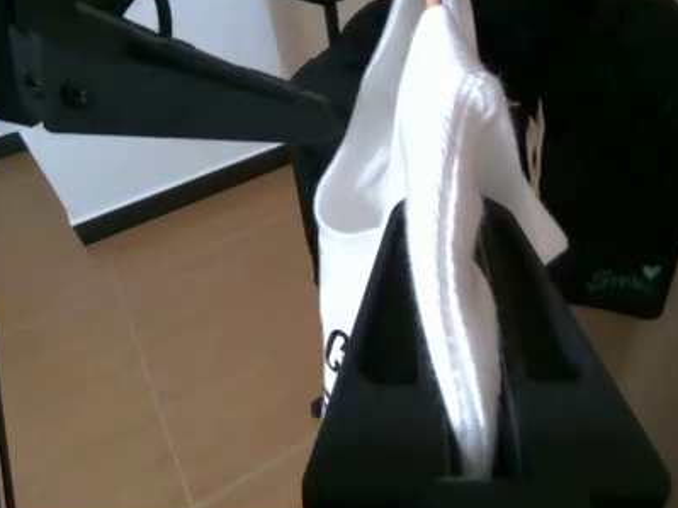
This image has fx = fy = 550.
Query: Where along the depth axis is the point at (89, 490), counting from the camera?
Result: 1.30 m
Query: Let me check the distance from the point at (661, 406) to the point at (89, 490).
Result: 1.22 m
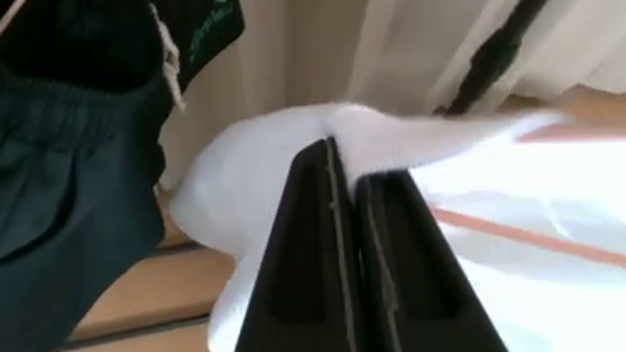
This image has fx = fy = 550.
Query: Where along the depth axis is the point at (78, 116), counting from the camera?
Result: 0.27 m
Query: Let me check the distance from the point at (135, 344) to the point at (605, 96).
Result: 1.26 m
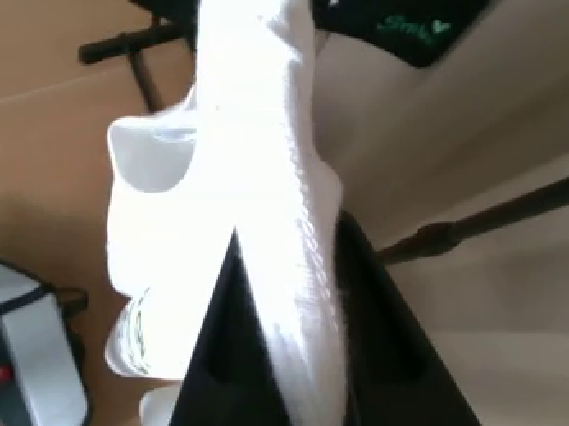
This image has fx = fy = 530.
Query: Where along the depth axis is the point at (89, 331), counting from the camera?
Result: 1.14 m
Query: Let me check the distance from the point at (66, 408) to the point at (36, 84).
Result: 0.76 m
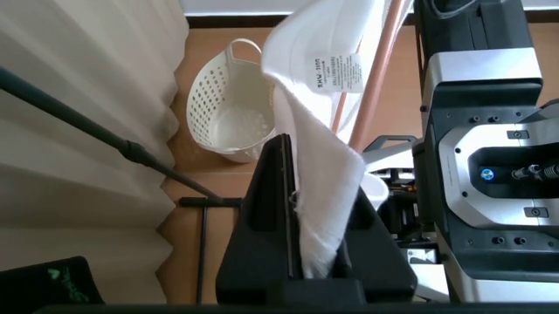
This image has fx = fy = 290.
Query: Where along the depth axis is the point at (466, 133), counting from the camera?
Result: 0.40 m
Query: Let me check the distance from the point at (466, 133) to the point at (206, 270).
Result: 1.11 m
